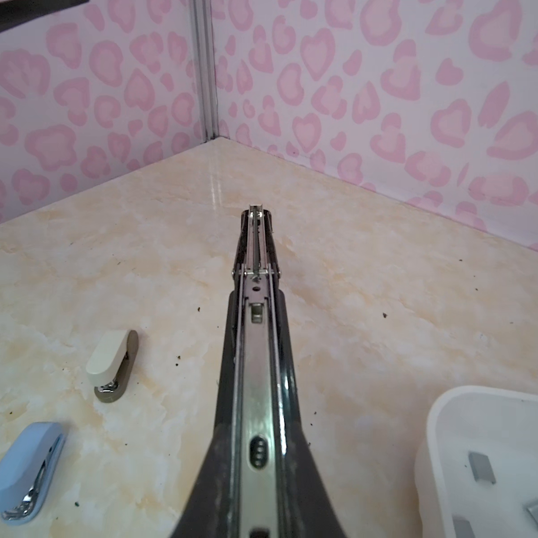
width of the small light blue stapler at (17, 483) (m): 0.040
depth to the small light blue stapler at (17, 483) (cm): 20.8
